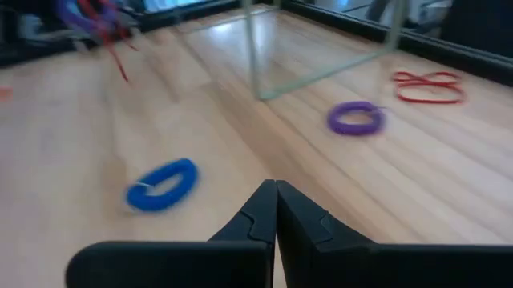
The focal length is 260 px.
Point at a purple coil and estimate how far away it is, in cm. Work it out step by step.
Location: (342, 128)
Opposite edges: (327, 118), (384, 118)
Apparent size = 384 − 327 = 57 px
Actual size ≈ 5.2 cm
Distance from the camera = focal length × actual size ÷ apparent size = 260 × 5.2 ÷ 57 = 23.7 cm
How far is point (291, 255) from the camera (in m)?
0.078
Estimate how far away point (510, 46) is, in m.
1.628
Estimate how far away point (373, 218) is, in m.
0.177
